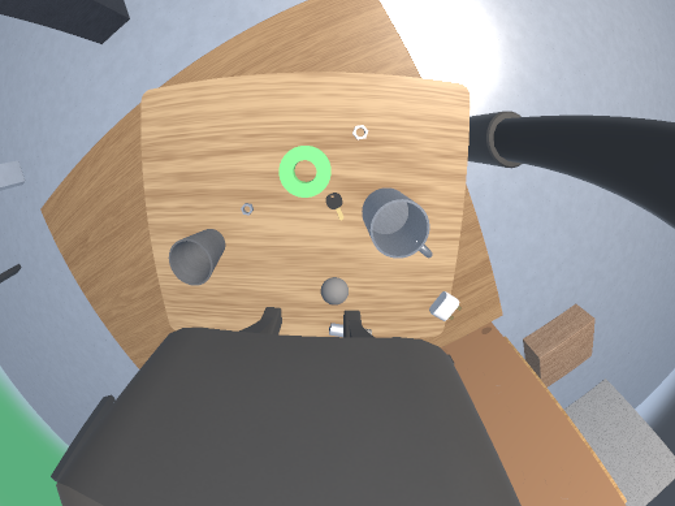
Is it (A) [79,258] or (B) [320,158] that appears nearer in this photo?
(B) [320,158]

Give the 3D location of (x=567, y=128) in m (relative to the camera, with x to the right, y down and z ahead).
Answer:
(0.221, -0.116, 0.205)

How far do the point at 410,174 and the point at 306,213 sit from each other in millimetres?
163

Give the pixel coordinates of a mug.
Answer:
(396, 224)

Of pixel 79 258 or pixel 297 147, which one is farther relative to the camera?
pixel 79 258

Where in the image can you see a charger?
[445, 306]

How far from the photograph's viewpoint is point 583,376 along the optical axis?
1721 millimetres

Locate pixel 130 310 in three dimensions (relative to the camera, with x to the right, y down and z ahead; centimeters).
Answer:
(-41.1, 12.0, 48.6)

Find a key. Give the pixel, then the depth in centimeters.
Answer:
(334,203), 42.1 centimeters

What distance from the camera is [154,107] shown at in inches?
14.23

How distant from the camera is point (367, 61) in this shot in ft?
1.160

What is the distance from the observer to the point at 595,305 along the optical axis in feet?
4.784

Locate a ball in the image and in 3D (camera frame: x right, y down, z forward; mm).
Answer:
(334, 290), at (-4, 55, 429)

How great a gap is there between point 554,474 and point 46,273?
8.102 feet

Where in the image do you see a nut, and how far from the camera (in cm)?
[363,128], 37.8 cm

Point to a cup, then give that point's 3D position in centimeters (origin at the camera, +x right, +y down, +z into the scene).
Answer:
[194,258], at (-21.8, 1.0, 41.7)

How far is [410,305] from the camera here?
0.488 meters

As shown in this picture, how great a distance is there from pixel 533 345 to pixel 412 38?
1.700 metres

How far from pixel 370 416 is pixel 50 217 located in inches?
28.26

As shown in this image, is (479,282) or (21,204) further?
(21,204)

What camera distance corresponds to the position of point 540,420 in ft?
1.227

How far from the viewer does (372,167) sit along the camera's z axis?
1.337 feet

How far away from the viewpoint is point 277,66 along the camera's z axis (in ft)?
1.158
